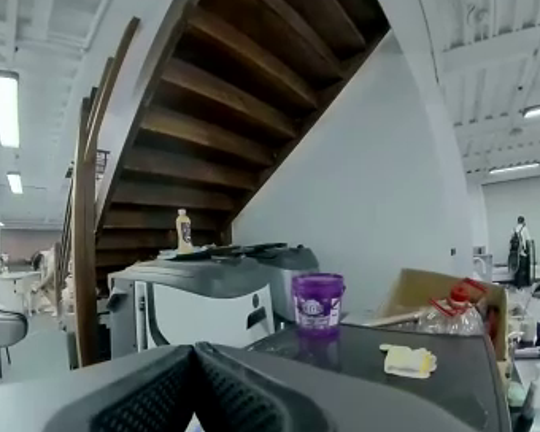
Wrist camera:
the spot at 331,172 depth (from camera): 1.72 m
the spot at 250,254 distance from lens: 1.38 m
point-to-point distance the spot at 416,273–the spot at 381,129: 0.90 m
sensor-to-spot at 381,129 distance: 1.55 m
